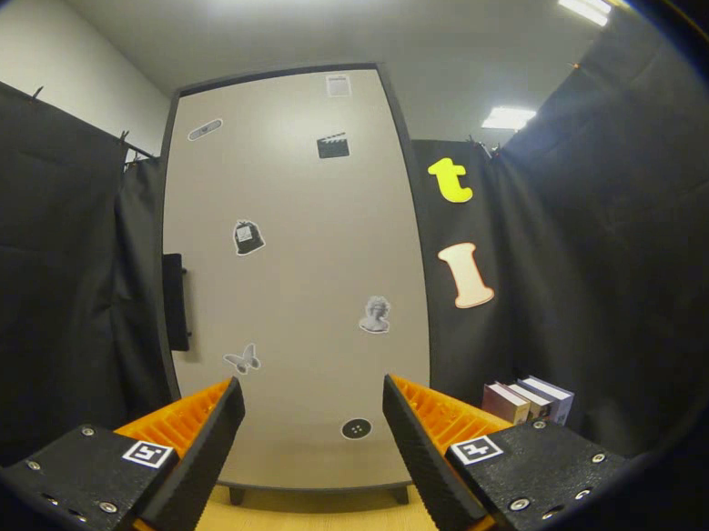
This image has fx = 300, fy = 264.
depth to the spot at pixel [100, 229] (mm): 1007
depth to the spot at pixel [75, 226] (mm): 856
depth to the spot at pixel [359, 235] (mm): 372
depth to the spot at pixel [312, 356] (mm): 360
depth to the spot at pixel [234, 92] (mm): 392
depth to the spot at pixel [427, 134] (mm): 3168
